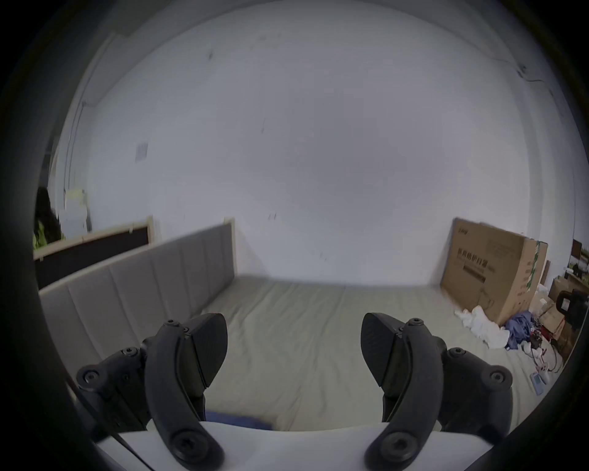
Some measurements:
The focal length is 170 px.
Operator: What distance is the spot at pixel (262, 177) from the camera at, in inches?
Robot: 39.9 in
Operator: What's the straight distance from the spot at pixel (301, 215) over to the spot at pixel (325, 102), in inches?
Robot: 28.7 in
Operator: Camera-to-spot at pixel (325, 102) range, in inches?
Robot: 33.4 in
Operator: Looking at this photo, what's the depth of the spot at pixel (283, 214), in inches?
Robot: 41.1 in
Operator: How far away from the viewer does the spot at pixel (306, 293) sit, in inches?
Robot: 36.9 in
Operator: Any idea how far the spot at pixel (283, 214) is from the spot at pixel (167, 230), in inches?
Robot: 40.1 in
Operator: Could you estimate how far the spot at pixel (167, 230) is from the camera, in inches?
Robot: 47.5 in
